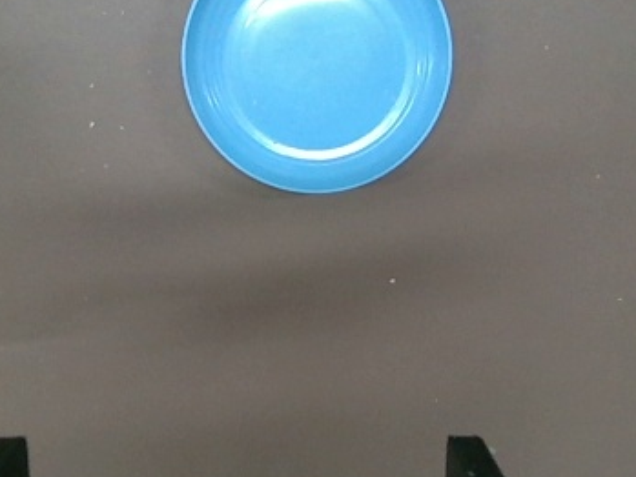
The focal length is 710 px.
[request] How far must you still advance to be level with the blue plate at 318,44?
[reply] 0.377 m
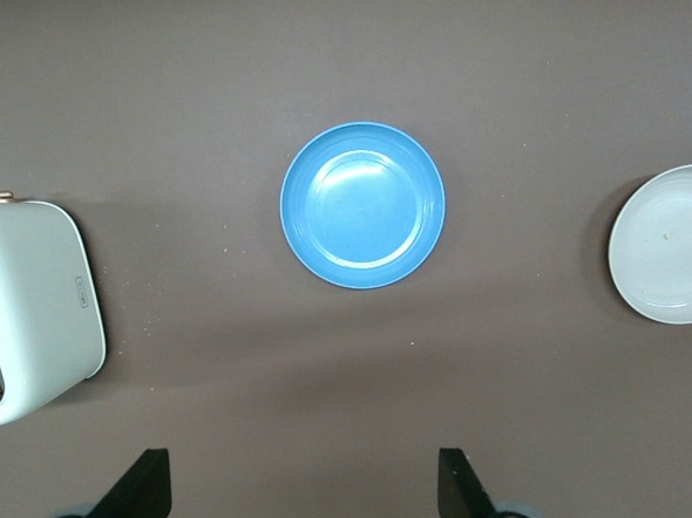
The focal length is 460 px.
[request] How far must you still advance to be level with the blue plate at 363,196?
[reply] 0.406 m
